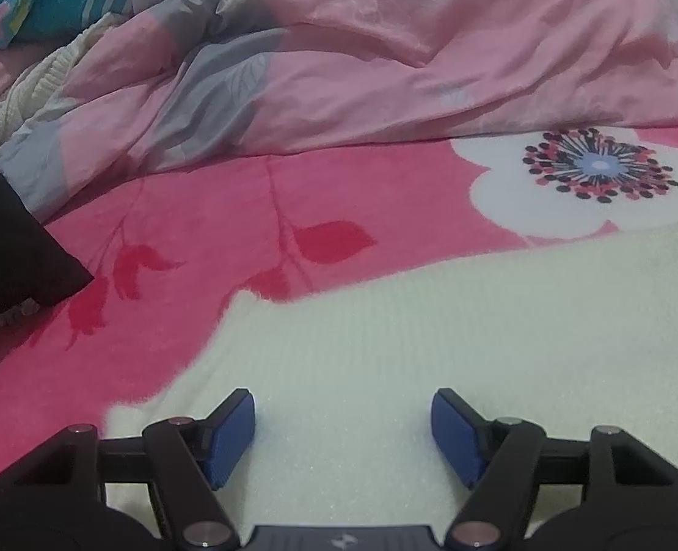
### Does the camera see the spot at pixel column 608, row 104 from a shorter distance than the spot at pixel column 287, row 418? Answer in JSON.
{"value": false}

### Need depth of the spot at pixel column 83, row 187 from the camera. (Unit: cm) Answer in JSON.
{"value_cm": 42}

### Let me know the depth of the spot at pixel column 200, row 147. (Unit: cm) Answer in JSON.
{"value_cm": 43}

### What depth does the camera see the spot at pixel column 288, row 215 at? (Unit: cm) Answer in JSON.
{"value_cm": 33}

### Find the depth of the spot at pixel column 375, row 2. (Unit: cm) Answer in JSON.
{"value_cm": 41}

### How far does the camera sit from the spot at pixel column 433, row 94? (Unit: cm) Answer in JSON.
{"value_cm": 39}

